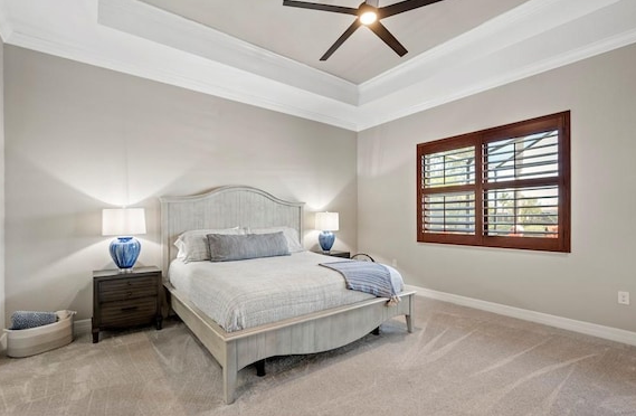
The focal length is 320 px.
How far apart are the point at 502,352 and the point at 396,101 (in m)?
3.36

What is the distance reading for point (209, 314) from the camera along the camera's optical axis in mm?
2299

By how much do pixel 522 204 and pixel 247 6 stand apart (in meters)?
3.53

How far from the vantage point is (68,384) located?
2114mm

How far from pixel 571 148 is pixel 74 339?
514 centimetres

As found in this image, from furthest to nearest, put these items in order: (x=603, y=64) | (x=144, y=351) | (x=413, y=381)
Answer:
1. (x=603, y=64)
2. (x=144, y=351)
3. (x=413, y=381)

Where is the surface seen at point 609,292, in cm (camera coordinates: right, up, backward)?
(272, -79, -307)

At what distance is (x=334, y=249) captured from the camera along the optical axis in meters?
5.26

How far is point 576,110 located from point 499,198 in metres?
1.12

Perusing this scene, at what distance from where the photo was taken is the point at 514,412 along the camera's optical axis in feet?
6.18

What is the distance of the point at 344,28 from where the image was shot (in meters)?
3.43

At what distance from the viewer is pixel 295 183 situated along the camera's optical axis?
4.90 metres

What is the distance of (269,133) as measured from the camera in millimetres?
4629

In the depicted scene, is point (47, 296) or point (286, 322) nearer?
point (286, 322)

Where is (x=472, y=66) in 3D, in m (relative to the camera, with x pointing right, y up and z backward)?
(1.71, 1.57, -3.65)

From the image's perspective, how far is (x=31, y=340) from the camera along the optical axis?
2.50 meters

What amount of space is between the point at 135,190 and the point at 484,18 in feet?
13.2

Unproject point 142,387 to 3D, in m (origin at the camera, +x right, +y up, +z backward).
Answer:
(-1.17, -1.19, -2.08)

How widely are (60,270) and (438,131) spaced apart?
4695 millimetres

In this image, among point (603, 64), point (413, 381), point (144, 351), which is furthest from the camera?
point (603, 64)

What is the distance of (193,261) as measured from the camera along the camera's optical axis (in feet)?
10.9

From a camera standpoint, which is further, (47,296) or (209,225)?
(209,225)
